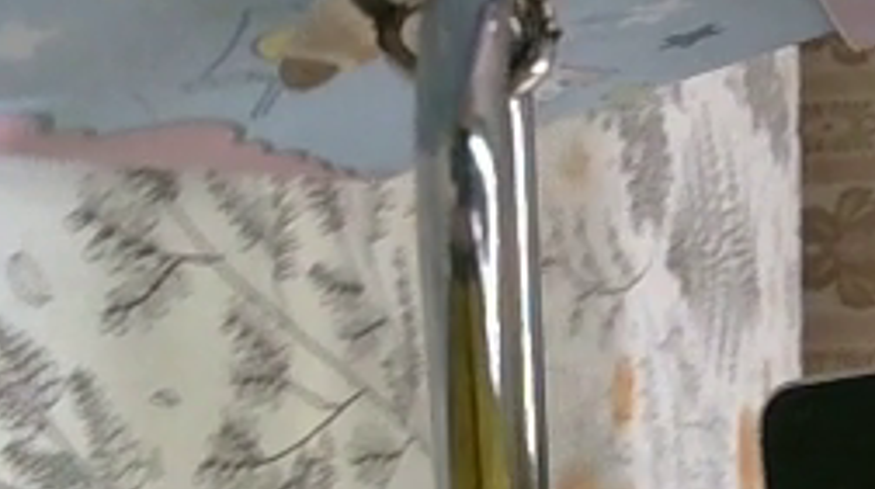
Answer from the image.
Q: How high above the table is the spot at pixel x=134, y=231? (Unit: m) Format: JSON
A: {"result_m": 0.000}
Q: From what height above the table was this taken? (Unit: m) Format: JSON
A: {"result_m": 0.100}
